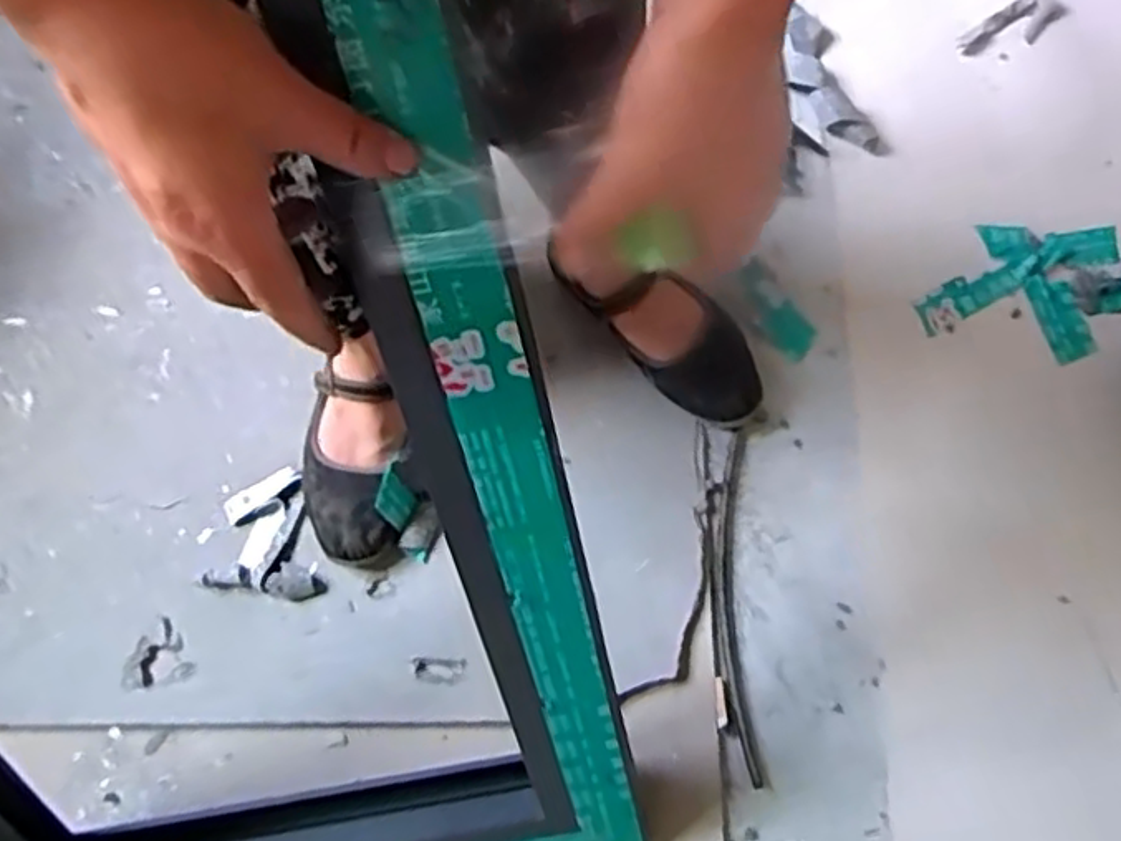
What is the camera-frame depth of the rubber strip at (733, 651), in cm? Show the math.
Opposite edges: (735, 433), (753, 788)
Actual span across the view: about 29.9 cm
Span in pixels = sqrt((753 - 735)^2 + (788 - 433)^2) = 355 px
Focal length: about 920 px
Distance = focal length * actual span / span in pixels = 920 * 29.9 / 355 = 77.5 cm
